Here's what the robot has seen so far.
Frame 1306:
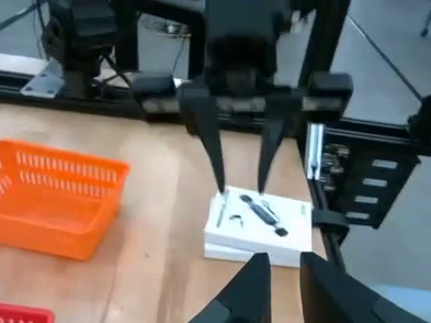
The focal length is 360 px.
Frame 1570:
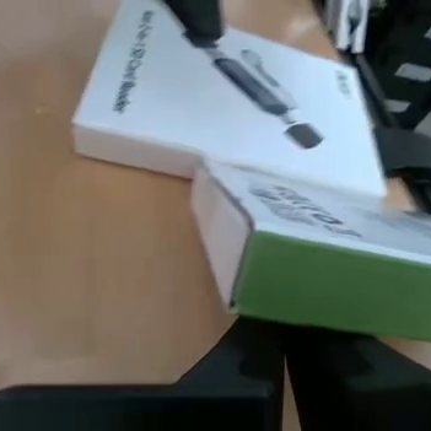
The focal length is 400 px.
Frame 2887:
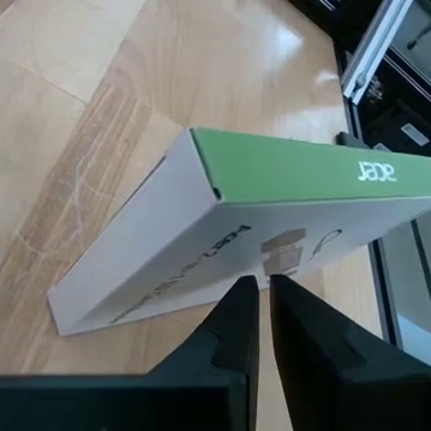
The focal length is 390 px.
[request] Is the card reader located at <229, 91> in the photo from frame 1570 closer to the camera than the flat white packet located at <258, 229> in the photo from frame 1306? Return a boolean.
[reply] True
